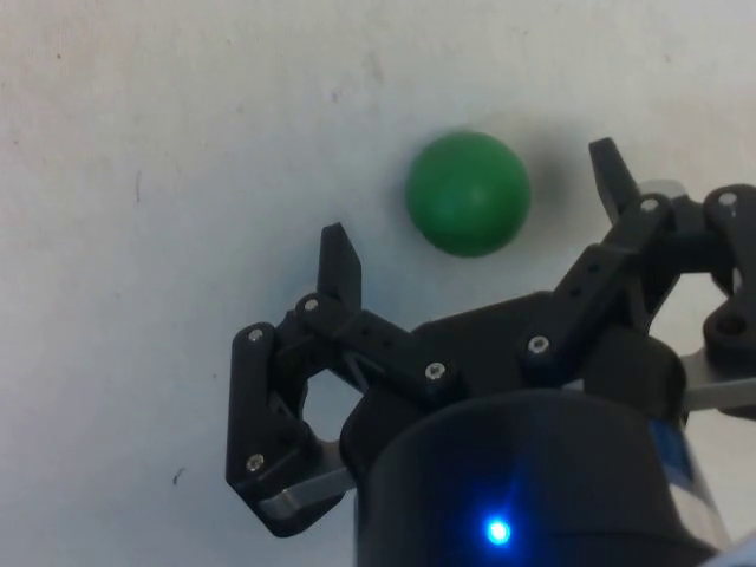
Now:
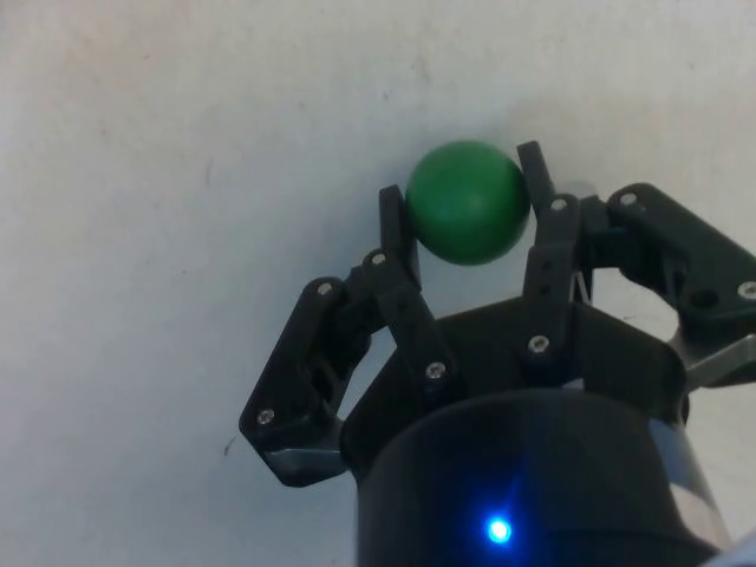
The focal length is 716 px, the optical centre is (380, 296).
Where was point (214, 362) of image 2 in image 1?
[159, 389]
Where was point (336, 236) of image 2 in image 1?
[286, 251]
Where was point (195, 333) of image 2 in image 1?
[136, 359]
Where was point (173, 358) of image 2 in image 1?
[112, 387]
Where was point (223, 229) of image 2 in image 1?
[160, 247]
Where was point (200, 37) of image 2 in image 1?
[119, 34]
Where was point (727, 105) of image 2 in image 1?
[706, 101]
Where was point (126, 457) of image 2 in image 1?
[69, 492]
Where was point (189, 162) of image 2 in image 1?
[116, 175]
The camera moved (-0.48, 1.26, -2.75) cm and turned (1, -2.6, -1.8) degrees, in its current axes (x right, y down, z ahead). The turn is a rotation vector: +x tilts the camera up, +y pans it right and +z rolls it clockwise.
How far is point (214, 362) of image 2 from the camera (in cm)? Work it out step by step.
Same point in image 1: (159, 389)
Lens distortion: small
With the camera's turn undone = (159, 389) rotated by (-1, 2.6, 1.8) degrees = (191, 394)
Disparity in y = 394 - 362 = 32 px
Pixels from centre = 394 - 296 = 98 px
Depth = (focal length · move down - pixels from centre · move ahead) / disparity = (716 · 1.26 - 98 · (-2.75)) / 32 = (902.16 - (-269.5)) / 32 = 1171.66 / 32 = 36.6 cm
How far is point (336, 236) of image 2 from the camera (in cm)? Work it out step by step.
Same point in image 1: (286, 251)
Lens distortion: small
With the camera's turn undone = (286, 251) rotated by (-1, 2.6, 1.8) degrees = (320, 261)
Disparity in y = 261 - 236 = 25 px
Pixels from centre = 261 - 296 = -35 px
Depth = (focal length · move down - pixels from centre · move ahead) / disparity = (716 · 1.26 - (-35) · (-2.75)) / 25 = (902.16 - 96.25) / 25 = 805.91 / 25 = 32.2 cm
